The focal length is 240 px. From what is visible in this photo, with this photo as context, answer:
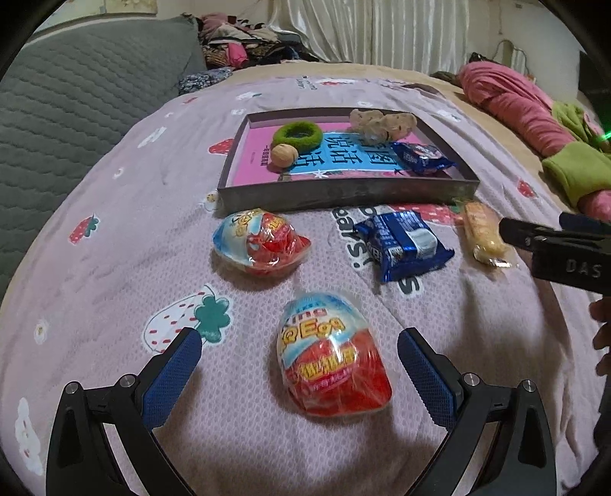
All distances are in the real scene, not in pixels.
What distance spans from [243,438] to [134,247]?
206mm

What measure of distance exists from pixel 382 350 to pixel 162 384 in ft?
0.409

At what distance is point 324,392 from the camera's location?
95 millimetres

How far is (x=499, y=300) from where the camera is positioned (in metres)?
0.143

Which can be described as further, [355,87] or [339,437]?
[355,87]

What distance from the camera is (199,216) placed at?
0.228m

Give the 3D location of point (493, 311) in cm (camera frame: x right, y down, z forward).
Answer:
(15.3, 4.0, 13.9)

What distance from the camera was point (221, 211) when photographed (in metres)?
0.234

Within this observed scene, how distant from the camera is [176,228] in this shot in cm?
21.7

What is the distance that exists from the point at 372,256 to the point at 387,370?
3.68 inches

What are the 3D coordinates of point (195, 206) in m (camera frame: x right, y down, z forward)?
(-0.118, -0.062, 0.239)

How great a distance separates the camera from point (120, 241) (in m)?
0.207

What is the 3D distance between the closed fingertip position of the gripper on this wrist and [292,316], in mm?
13

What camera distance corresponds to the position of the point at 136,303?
162 millimetres

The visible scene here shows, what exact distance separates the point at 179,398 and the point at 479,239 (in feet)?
0.859

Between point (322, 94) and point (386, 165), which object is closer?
point (386, 165)

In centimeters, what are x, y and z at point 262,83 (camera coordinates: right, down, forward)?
(-12.7, -58.0, 60.0)

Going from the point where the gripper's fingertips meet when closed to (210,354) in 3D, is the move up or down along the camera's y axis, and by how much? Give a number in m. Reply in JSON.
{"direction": "down", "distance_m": 0.027}

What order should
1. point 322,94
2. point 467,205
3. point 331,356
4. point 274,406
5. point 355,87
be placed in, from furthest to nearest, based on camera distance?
point 355,87
point 322,94
point 467,205
point 274,406
point 331,356

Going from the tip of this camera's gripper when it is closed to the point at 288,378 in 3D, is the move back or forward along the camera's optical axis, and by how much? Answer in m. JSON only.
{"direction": "back", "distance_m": 0.025}

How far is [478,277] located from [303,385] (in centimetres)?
16.8

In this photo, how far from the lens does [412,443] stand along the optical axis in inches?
3.77

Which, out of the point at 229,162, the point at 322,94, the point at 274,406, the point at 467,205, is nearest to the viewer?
the point at 274,406

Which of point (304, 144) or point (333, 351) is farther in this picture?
point (304, 144)

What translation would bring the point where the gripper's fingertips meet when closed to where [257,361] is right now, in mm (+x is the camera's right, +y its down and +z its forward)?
(-28, 29, 8)

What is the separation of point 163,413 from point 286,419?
0.074m

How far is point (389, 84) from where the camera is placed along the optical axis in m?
0.582
